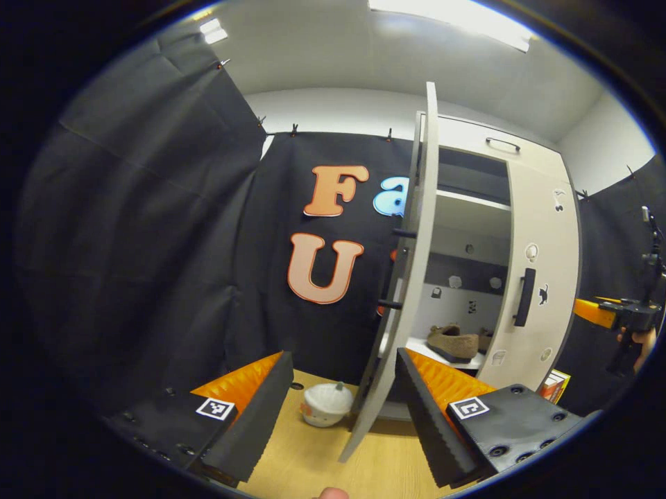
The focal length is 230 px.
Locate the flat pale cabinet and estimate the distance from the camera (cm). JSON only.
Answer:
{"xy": [490, 149], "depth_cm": 46.7}

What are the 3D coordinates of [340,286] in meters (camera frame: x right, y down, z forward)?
(0.032, 0.186, 0.969)

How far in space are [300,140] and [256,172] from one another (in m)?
0.35

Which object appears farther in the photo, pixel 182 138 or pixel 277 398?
pixel 182 138

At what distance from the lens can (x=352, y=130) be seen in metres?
1.26

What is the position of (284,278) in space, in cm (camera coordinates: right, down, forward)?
(-23.5, 15.6, 103.8)

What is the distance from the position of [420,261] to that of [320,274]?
30.64 inches

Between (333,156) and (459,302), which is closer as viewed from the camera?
(459,302)

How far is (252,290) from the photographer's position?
3.292 ft

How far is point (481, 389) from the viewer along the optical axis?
7.2 cm

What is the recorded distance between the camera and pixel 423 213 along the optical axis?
251mm

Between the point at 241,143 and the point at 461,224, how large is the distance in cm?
104.4

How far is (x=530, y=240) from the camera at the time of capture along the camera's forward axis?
40.0 cm

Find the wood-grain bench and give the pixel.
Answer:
(317,468)

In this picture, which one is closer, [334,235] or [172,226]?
[172,226]

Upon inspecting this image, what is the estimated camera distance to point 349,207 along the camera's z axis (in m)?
1.02

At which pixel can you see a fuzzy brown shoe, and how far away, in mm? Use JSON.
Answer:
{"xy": [452, 342], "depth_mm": 437}

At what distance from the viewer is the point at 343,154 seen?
3.613 feet

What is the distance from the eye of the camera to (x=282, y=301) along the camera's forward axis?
1.03m

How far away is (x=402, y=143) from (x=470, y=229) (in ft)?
2.31
